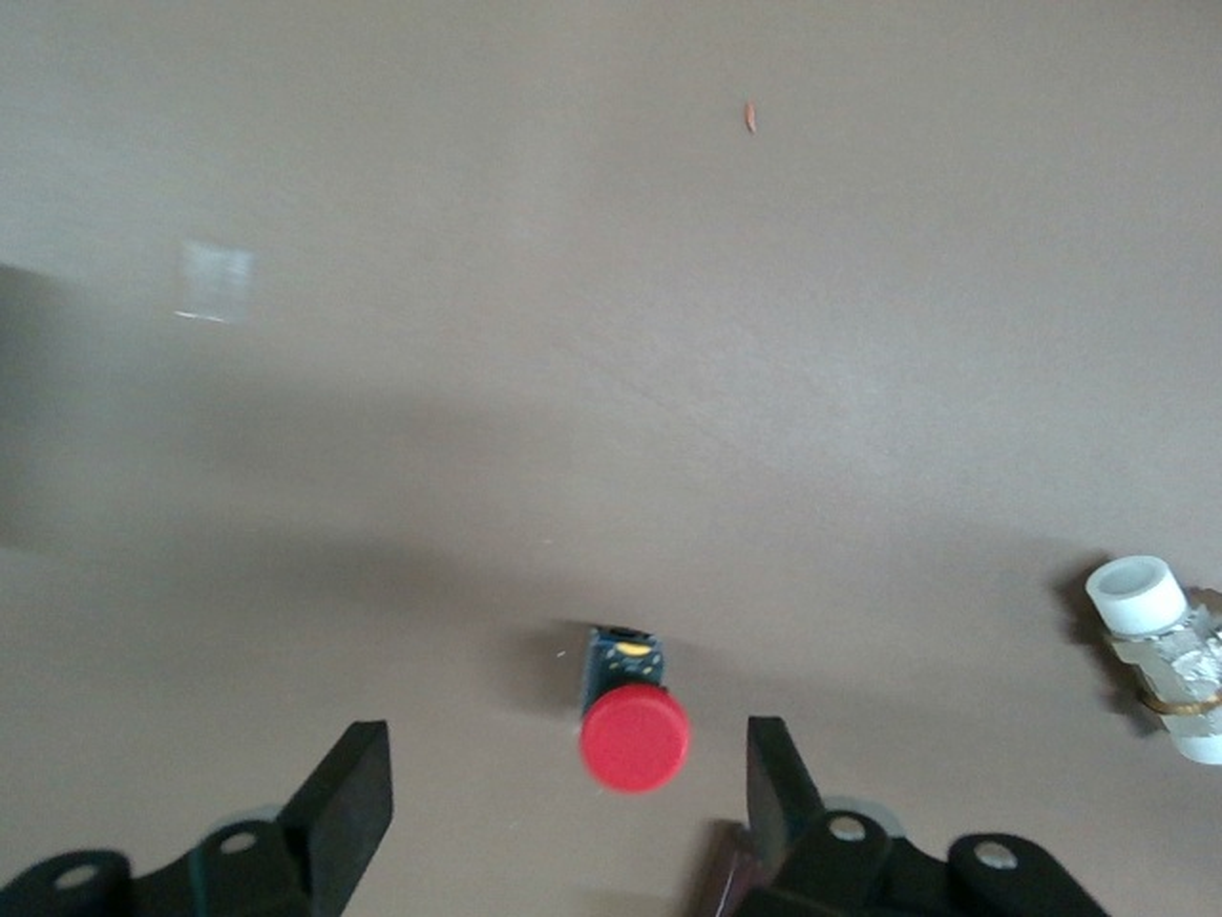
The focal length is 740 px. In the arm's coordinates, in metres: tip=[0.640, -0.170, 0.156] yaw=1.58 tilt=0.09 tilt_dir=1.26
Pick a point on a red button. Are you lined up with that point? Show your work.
Red button: at (631, 734)
Spot straight below the gripper: (560, 568)
Error right in the image ≈ 0.022 m
Error up in the image ≈ -0.038 m
Image right, in the arm's axes = (cos(yaw), sin(yaw)) = (cos(1.58), sin(1.58)) = (-0.009, 1.000)
Image up, in the arm's axes = (-sin(yaw), cos(yaw)) = (-1.000, -0.009)
Move = error right × image right + error up × image up = 0.022 × (-0.009, 1.000) + (-0.038) × (-1.000, -0.009) = (0.038, 0.022) m
New position = tip + move = (0.640, -0.170) + (0.038, 0.022) = (0.678, -0.148) m
Length of the move = √(0.038² + 0.022²) = 0.044 m
Lined up (within 0.02 m)? 0.044 ≥ 0.02, so no
